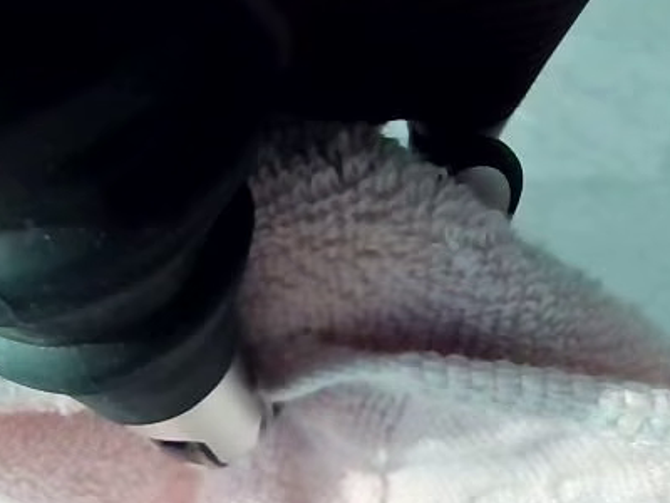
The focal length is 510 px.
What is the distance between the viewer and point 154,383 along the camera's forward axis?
0.07 m

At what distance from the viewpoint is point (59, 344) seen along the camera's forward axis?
6.5 centimetres

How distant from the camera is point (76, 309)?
0.06m

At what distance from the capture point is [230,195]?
0.07 m

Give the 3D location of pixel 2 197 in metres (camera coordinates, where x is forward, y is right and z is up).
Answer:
(0.045, -0.030, 0.005)

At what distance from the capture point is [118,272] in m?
0.06

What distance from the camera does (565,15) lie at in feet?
0.24

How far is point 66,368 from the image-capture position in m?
0.07

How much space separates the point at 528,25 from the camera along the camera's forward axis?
0.237ft

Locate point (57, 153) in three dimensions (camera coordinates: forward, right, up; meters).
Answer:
(0.045, -0.024, 0.009)

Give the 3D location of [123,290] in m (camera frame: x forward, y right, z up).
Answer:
(0.062, -0.027, -0.005)

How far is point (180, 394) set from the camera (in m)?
0.07

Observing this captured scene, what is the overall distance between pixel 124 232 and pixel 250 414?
4.4cm
